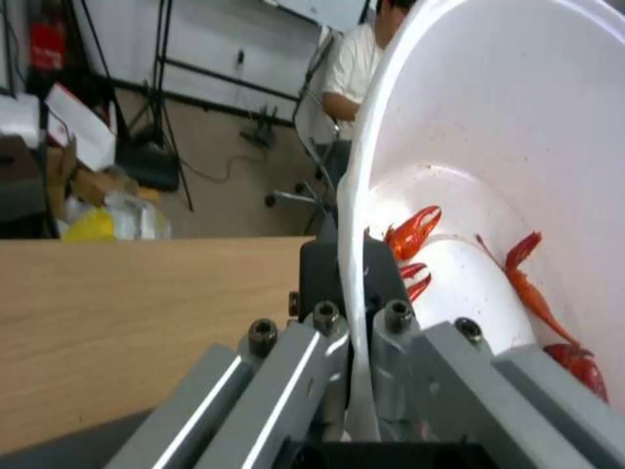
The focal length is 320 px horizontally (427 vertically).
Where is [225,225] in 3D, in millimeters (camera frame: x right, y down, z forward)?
(-540, -49, 1979)

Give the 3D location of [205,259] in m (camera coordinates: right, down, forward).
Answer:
(-0.201, 0.034, 0.596)

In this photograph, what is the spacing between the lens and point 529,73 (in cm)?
18.4

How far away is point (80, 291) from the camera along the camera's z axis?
451 millimetres

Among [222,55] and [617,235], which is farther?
[222,55]

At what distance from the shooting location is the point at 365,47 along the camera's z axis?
1.857m

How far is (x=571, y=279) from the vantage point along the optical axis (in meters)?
0.208

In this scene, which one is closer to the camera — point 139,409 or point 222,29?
point 139,409

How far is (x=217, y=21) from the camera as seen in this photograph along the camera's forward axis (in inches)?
97.66

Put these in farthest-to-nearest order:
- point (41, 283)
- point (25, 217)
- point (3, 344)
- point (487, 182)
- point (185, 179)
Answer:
point (185, 179), point (25, 217), point (41, 283), point (3, 344), point (487, 182)

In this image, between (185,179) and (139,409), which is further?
(185,179)

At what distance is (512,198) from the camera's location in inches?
8.66

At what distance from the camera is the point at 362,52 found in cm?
185.1

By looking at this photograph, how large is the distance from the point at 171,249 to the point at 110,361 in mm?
195

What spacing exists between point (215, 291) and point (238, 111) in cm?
259.5

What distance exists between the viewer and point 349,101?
5.748 feet

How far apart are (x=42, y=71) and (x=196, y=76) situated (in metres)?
1.029

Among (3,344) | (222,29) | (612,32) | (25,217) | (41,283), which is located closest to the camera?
(612,32)

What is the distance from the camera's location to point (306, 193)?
8.377 ft

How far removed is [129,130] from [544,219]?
2.249 m

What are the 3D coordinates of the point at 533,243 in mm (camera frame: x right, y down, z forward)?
(154, 4, 216)

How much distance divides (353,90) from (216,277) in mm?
1515

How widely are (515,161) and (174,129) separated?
2.554m
